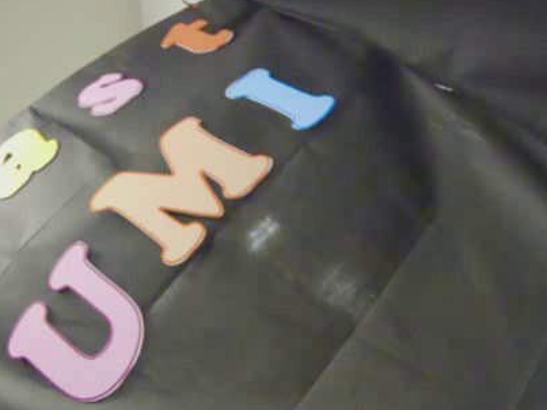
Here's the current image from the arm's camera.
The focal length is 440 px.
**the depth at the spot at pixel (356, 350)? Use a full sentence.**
Judging by eye, the spot at pixel (356, 350) is 699 mm from the camera.

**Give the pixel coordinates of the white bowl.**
No white bowl in view, so I can't say.

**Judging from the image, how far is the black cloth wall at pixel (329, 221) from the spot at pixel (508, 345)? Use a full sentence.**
The direct distance between the black cloth wall at pixel (329, 221) and the spot at pixel (508, 345) works out to 438 mm.

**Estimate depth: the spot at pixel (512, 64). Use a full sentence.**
Seen from the camera, the spot at pixel (512, 64) lies at a depth of 1005 mm.

